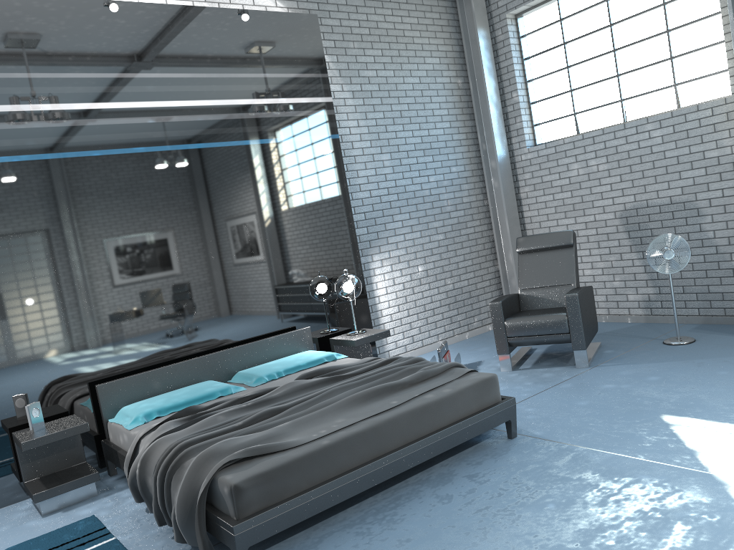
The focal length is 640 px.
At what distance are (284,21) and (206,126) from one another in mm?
1318

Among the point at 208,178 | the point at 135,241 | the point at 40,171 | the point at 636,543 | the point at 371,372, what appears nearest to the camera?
the point at 636,543

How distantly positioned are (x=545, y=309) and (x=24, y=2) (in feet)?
15.6

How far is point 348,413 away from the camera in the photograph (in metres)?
3.58

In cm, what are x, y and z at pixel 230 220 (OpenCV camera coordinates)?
(-116, -47, 539)

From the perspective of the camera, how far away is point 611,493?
9.96 feet

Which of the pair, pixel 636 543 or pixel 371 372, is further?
pixel 371 372

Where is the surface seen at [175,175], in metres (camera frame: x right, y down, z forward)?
(-1.54, -0.81, 5.12)

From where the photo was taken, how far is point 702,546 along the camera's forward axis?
248 centimetres

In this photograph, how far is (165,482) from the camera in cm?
328

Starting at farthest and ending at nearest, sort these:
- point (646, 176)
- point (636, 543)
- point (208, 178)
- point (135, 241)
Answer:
point (646, 176), point (208, 178), point (135, 241), point (636, 543)

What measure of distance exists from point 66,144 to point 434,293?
3.90 metres

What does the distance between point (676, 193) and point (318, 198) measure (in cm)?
335

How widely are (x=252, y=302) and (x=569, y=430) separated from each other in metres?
2.82

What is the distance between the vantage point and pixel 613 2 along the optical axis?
20.6 feet

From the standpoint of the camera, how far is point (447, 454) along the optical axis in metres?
3.88

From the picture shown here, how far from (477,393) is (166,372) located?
96.3 inches

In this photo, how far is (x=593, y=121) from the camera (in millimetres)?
6693

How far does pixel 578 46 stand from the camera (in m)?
6.68

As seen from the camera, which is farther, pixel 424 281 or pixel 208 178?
pixel 424 281

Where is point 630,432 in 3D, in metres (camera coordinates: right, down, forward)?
(1.54, 0.92, 3.72)

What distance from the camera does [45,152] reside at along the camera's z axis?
15.0 ft

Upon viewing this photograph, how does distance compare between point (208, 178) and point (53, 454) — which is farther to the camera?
point (208, 178)
